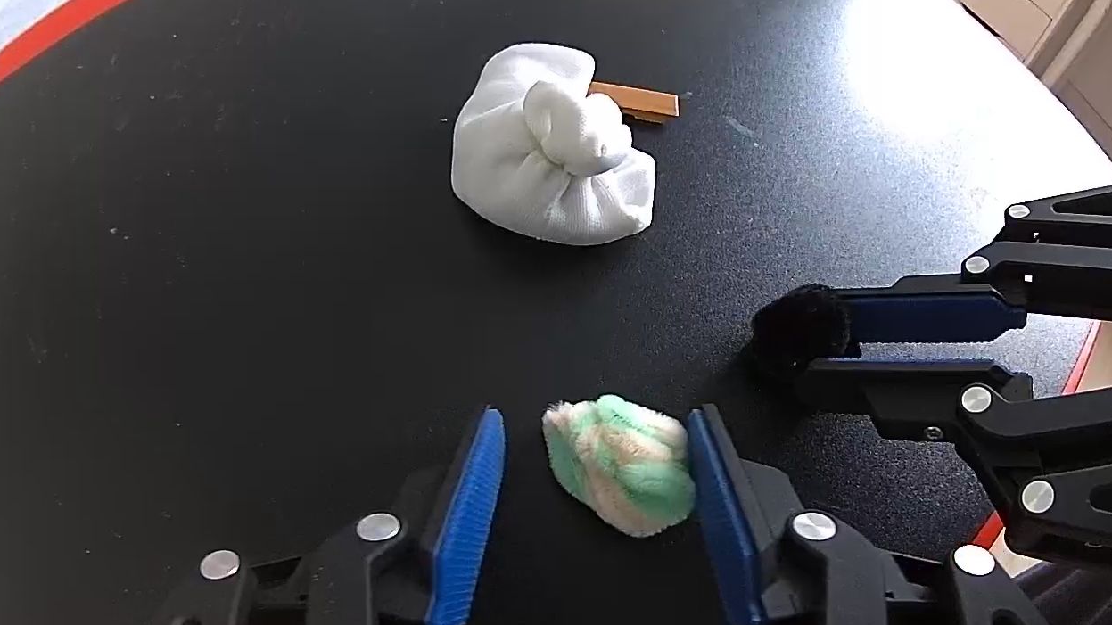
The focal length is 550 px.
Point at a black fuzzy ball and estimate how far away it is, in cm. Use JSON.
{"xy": [800, 322], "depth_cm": 13.2}
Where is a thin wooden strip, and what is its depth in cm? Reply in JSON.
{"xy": [644, 99], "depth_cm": 18.6}
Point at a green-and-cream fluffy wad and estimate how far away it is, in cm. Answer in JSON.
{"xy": [620, 463], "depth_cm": 11.4}
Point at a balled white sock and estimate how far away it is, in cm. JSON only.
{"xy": [550, 144], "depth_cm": 12.8}
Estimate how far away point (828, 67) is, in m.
0.229
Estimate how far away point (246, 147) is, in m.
0.161
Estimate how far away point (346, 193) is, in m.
0.156
